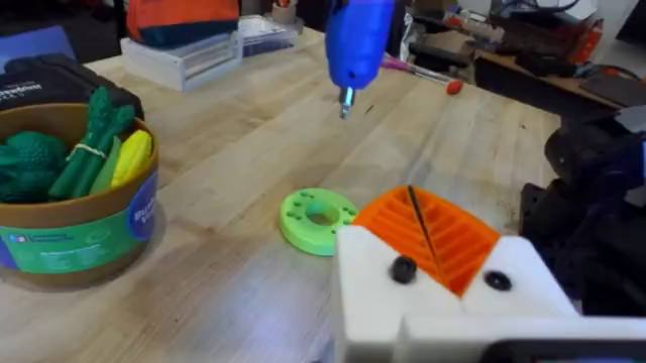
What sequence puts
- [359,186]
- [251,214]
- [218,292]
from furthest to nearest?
[359,186]
[251,214]
[218,292]

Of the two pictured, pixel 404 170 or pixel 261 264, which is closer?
pixel 261 264

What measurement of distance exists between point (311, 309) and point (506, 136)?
1.799 feet

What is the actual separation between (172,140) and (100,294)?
0.236m

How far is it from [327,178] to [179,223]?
0.192 m

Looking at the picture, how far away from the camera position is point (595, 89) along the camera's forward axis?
116.9 cm

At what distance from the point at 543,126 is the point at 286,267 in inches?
26.58

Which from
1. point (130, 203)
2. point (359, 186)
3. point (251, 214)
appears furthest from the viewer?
point (359, 186)

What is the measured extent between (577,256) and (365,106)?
41.7 cm

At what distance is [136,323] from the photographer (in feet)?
0.926

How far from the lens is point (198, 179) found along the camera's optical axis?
0.427 m

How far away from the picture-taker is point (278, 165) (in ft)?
1.570

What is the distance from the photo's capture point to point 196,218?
37.9 cm

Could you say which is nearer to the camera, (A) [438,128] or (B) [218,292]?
(B) [218,292]

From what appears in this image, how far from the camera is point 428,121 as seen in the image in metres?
0.677

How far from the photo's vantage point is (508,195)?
52.9 cm

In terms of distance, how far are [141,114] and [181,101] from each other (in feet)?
0.412

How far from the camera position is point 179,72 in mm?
565

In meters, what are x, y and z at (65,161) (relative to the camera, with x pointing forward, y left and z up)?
(0.297, 0.206, 0.019)

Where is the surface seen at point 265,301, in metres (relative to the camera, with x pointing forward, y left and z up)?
(0.318, 0.047, -0.101)

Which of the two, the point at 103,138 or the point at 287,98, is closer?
the point at 103,138

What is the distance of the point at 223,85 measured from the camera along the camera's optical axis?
0.635m

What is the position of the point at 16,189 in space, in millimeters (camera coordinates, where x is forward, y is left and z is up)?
(269, 222, -3)
